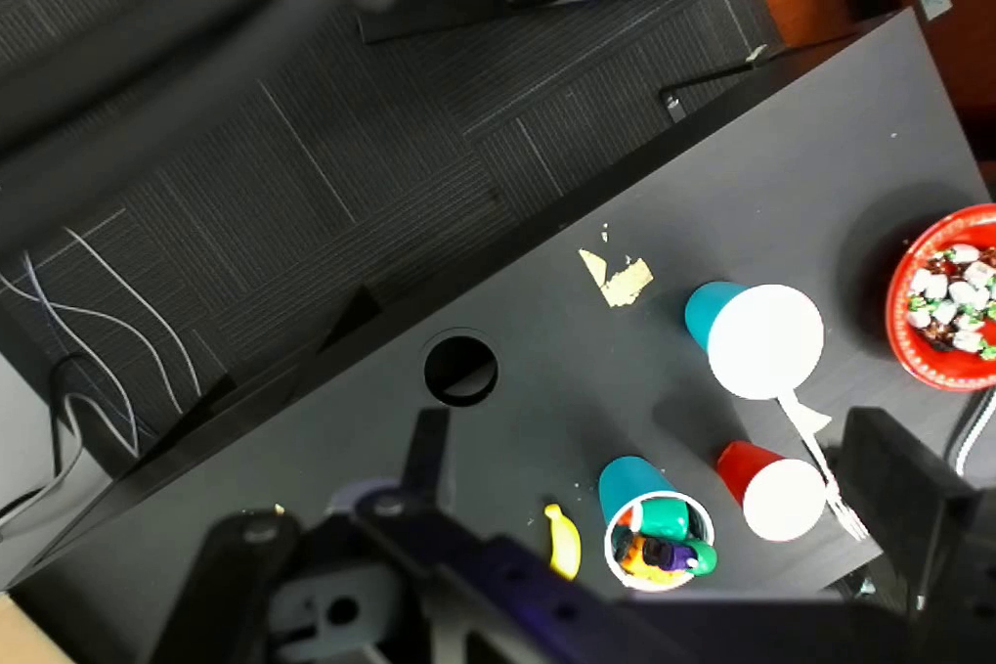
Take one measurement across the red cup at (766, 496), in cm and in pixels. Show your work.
Real span ≈ 7.4 cm
Edges: (754, 532), (780, 456)
Span in the image = √((780 - 754)² + (532 - 456)²) = 80 px
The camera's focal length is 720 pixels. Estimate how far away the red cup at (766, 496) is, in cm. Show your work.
Distance from the camera = focal length × real span / span in the image = 720 × 7.4 / 80 = 66.6 cm
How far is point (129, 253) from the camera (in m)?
1.40
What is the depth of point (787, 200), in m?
0.68
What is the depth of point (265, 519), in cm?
10.9
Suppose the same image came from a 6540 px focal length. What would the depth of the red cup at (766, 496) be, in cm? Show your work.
Distance from the camera = focal length × real span / span in the image = 6540 × 7.4 / 80 = 605.0 cm
